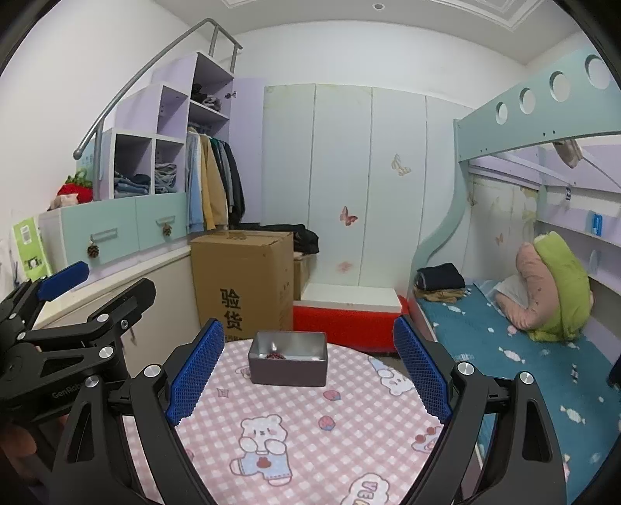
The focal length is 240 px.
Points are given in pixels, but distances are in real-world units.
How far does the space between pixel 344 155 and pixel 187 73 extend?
3.802ft

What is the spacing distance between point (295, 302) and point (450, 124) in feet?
5.46

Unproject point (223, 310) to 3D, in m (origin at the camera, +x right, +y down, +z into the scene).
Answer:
(-0.412, 0.258, 1.137)

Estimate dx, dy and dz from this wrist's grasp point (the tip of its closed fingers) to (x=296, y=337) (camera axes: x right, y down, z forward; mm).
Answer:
(-21, 128, 355)

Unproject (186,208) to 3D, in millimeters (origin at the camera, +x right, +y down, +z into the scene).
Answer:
(-648, -270, 1170)

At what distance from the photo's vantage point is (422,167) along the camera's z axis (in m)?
1.44

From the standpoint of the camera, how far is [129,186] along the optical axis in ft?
2.55

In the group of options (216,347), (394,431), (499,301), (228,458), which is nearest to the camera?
(216,347)

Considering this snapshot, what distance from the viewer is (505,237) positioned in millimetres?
1397

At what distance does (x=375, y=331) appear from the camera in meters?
1.42

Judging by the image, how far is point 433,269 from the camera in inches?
57.11

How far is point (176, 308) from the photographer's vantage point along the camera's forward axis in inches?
39.99

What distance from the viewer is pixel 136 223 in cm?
83.7

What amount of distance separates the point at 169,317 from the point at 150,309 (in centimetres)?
14.3

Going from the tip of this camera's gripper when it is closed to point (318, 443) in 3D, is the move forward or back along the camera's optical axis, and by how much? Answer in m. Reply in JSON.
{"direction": "forward", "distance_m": 0.155}

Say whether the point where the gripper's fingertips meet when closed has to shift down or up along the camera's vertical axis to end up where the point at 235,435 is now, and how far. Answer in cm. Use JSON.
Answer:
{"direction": "down", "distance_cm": 23.8}

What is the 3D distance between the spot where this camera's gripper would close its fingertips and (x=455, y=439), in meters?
0.10

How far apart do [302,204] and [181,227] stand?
841mm

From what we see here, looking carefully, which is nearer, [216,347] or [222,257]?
[216,347]

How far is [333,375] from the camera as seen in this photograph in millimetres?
442

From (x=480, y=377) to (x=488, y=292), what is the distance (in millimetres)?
1817

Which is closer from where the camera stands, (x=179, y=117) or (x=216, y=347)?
(x=216, y=347)

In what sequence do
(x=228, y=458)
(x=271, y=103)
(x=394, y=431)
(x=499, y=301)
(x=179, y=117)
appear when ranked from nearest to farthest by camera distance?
(x=228, y=458)
(x=394, y=431)
(x=179, y=117)
(x=499, y=301)
(x=271, y=103)

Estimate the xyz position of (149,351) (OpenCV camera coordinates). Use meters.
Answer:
(-0.676, 0.400, 0.821)

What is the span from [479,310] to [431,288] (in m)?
0.37

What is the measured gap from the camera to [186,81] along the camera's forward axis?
0.96 m
